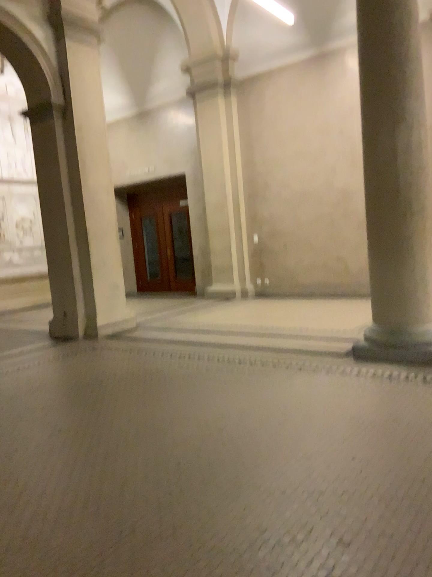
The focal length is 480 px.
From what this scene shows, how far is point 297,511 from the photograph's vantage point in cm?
197

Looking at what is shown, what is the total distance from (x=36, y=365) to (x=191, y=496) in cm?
329

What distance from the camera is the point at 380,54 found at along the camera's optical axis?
4008mm

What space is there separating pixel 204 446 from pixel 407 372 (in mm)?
1891

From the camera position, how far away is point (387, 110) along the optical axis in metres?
4.03

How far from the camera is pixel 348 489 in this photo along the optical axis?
6.92 ft

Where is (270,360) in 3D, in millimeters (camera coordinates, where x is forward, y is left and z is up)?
(4445, -510, -726)

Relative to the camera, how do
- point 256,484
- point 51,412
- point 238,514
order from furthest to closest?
point 51,412
point 256,484
point 238,514

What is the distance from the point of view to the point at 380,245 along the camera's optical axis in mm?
4168

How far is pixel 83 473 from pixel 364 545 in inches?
56.1

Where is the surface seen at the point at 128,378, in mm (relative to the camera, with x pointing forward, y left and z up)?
(4180, 756, -839)

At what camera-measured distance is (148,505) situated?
2113 mm

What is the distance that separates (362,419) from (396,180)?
215 centimetres

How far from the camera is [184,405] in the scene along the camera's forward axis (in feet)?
11.1

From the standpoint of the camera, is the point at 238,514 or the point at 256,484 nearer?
the point at 238,514

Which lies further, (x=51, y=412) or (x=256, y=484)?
(x=51, y=412)

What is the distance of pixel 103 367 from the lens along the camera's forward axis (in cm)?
464

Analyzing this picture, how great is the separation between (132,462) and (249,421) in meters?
0.79

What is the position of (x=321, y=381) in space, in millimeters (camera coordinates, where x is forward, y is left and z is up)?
(3709, -825, -762)

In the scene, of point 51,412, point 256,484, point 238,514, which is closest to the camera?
point 238,514

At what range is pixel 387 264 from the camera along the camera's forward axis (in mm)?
4160

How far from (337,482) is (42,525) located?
130 cm
